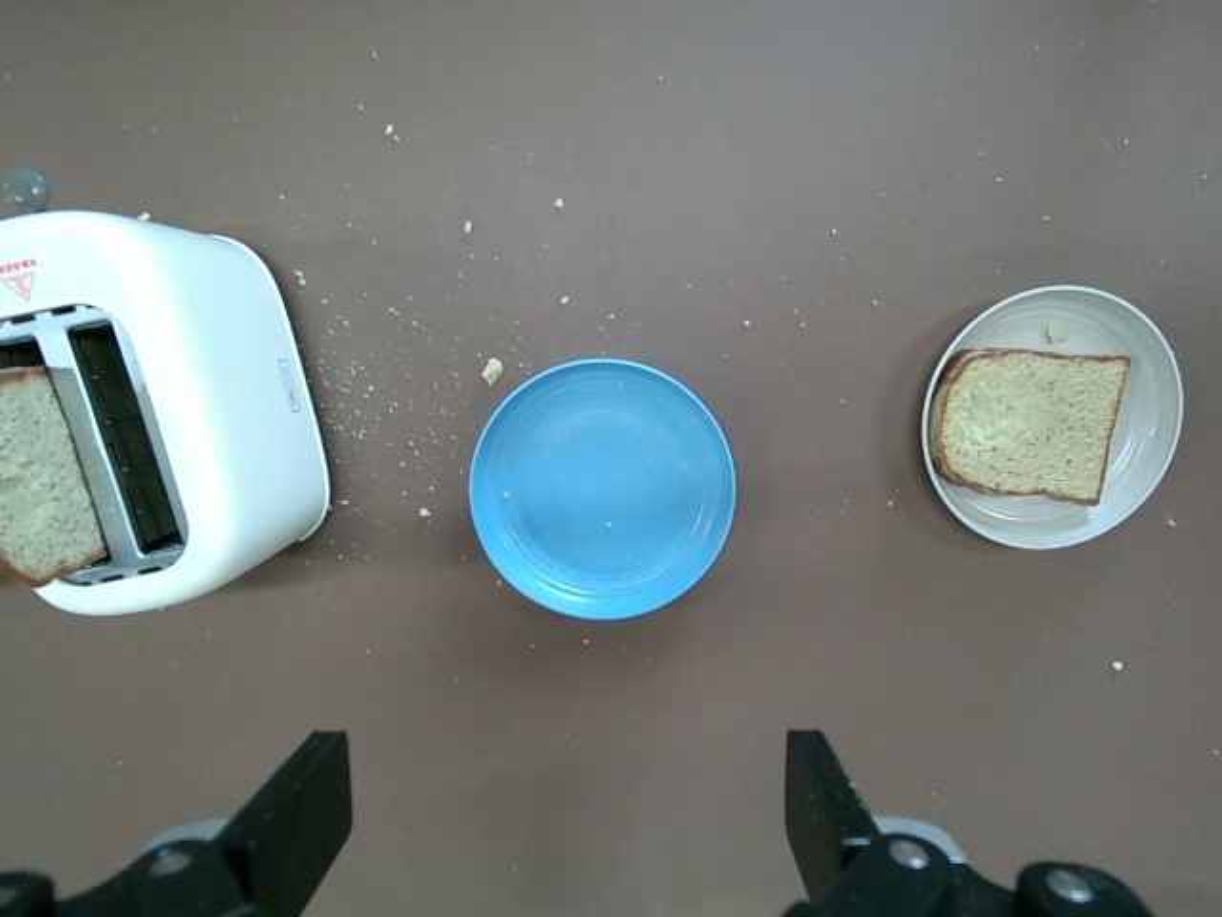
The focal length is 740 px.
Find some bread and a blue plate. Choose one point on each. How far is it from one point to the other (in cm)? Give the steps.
Bread: pixel (1024, 419), depth ≈ 54.4 cm
Blue plate: pixel (600, 467), depth ≈ 56.4 cm
Difference across the image ≈ 31.6 cm
Depth difference = 56.4 - 54.4 = 2.0 cm
Distance = √(difference across the image² + depth difference²) = √(31.6² + 2.0²) = 31.7 cm
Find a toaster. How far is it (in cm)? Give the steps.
Location: (159, 329)
Edges: (130, 218), (194, 597)
Span in the image = √((194 - 130)² + (597 - 218)²) = 384 px
Actual span ≈ 21.1 cm
Distance = focal length × actual span / span in the image = 740 × 21.1 / 384 = 40.7 cm
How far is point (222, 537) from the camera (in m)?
0.414
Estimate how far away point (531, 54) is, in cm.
51.9
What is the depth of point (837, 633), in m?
0.594
